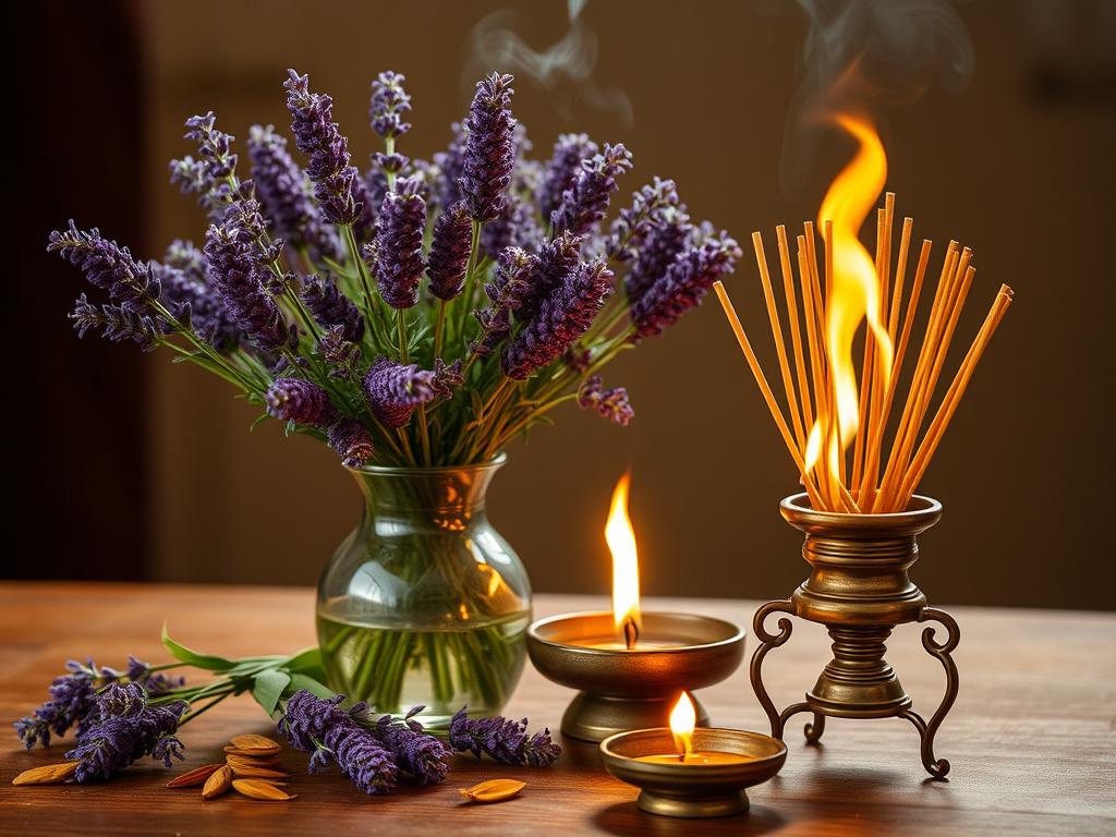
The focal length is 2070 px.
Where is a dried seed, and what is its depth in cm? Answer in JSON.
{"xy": [494, 790], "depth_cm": 101.6}
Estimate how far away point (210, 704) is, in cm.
111.9
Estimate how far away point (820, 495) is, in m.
1.06
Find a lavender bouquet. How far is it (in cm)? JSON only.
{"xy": [411, 316], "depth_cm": 113.7}
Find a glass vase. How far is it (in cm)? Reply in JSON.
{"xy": [424, 596], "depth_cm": 109.3}
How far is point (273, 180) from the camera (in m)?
1.16
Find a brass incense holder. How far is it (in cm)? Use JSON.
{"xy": [861, 618], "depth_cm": 103.6}
